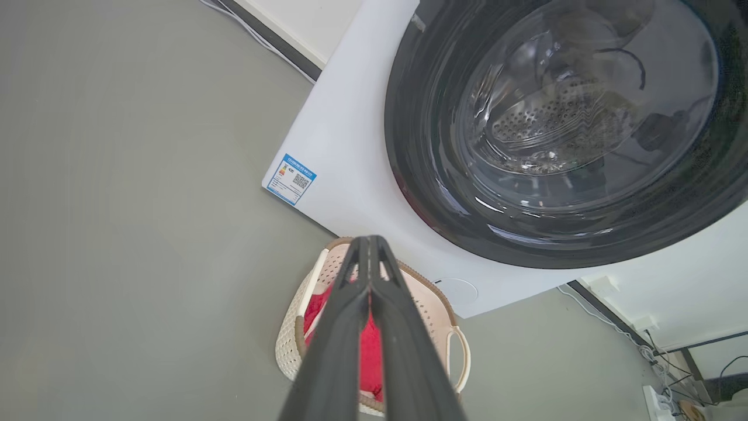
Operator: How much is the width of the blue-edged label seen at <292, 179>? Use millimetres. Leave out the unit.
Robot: 65
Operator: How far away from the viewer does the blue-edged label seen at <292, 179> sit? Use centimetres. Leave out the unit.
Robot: 53.3
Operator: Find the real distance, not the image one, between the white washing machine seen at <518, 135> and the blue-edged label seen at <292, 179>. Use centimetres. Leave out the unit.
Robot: 38.6
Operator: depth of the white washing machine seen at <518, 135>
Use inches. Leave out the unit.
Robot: 15.8
